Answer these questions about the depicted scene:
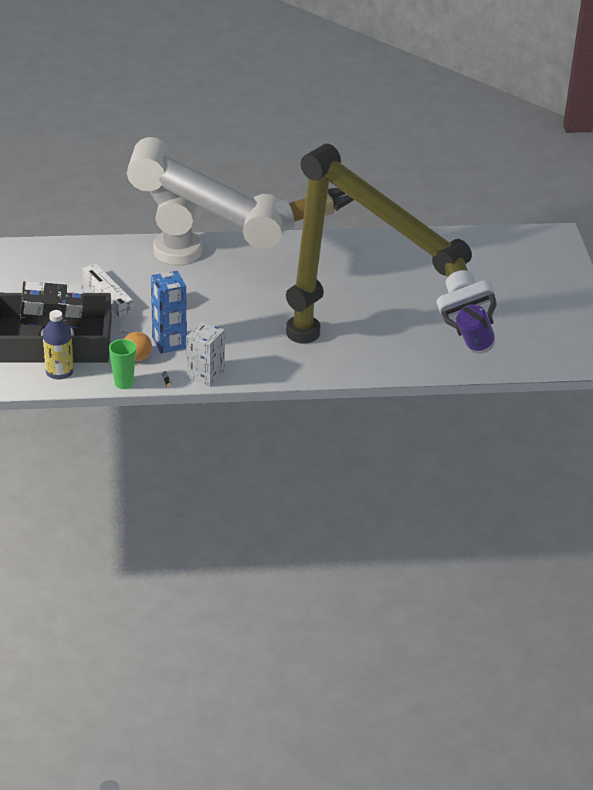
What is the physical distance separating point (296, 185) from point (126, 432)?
1514 millimetres

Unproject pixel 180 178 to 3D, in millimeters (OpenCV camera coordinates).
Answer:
(-306, -570, 4574)

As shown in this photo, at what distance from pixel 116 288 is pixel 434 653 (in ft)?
4.152

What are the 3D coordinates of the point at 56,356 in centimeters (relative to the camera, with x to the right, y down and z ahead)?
(-59.2, -9.4, 429.0)

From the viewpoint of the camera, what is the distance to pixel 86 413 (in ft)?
17.155

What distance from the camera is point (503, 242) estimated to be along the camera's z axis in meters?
4.891

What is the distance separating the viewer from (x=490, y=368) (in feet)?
14.529

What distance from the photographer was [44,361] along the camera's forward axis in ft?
14.388

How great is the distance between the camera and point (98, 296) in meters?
4.497

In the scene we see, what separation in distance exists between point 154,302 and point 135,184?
399mm

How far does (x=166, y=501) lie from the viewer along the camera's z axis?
493.0 cm

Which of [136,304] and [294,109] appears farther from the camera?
[294,109]

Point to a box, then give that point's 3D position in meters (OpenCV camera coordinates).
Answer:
[205,353], at (-0.223, -0.102, 4.274)

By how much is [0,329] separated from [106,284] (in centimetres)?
30.8

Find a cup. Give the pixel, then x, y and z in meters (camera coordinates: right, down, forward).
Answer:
[123, 362], at (-0.424, -0.078, 4.252)

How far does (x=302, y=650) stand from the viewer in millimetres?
4495

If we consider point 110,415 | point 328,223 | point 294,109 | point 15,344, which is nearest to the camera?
point 15,344

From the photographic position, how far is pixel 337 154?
416.5cm

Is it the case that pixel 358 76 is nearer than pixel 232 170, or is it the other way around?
pixel 232 170
